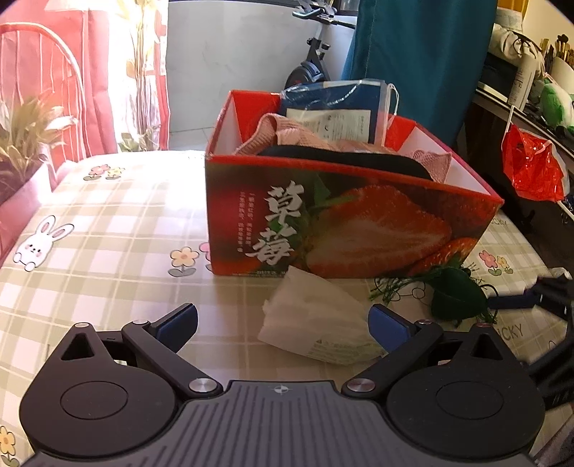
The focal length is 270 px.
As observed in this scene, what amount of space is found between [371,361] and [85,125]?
0.616m

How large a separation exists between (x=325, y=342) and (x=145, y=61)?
818 mm

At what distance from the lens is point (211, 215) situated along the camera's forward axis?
0.207 metres

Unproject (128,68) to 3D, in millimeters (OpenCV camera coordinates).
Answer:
(-395, -448, 499)

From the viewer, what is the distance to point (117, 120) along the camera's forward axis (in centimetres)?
52.0

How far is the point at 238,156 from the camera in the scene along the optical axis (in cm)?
17.6

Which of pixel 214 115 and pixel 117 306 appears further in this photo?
pixel 214 115

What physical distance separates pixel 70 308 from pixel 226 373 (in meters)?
0.168

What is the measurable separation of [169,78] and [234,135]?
5.436ft

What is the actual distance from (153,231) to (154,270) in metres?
0.062

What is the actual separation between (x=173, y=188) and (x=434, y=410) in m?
0.382

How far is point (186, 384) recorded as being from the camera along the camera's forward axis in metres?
0.059

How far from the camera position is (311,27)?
1.472 meters

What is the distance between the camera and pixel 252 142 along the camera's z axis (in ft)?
0.856

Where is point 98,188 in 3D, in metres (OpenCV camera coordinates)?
(-0.281, -0.084, 0.337)

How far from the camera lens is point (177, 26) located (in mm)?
1212

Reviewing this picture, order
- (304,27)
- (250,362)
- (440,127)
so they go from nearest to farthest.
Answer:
(250,362), (440,127), (304,27)

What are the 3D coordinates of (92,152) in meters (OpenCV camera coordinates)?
(-0.411, -0.195, 0.451)

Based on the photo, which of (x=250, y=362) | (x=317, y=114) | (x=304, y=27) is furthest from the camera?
(x=304, y=27)

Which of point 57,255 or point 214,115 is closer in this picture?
point 57,255

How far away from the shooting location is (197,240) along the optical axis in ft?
0.956

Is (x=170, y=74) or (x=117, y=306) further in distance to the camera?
(x=170, y=74)

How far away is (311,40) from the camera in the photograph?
1307mm
